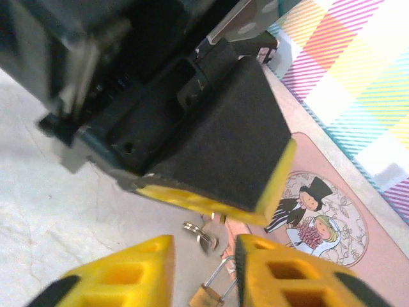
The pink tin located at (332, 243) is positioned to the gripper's right.
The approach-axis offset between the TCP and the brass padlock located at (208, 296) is 10 cm.
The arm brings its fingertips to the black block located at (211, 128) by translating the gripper 0 cm right, 5 cm up and 0 cm forward.
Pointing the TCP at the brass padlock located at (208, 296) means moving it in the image down.
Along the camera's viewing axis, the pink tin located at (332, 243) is 27 cm out.
